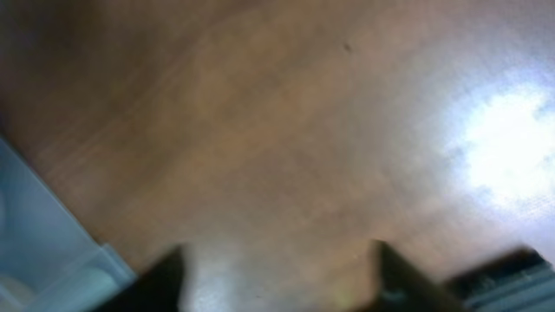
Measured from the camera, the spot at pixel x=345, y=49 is 22 centimetres away.
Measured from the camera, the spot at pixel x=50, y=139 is 28 centimetres away.
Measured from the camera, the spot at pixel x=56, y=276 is 34 centimetres away.
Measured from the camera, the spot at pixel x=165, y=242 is 30 centimetres away.
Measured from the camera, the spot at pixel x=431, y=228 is 26 centimetres away.
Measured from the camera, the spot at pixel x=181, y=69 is 24 centimetres away.
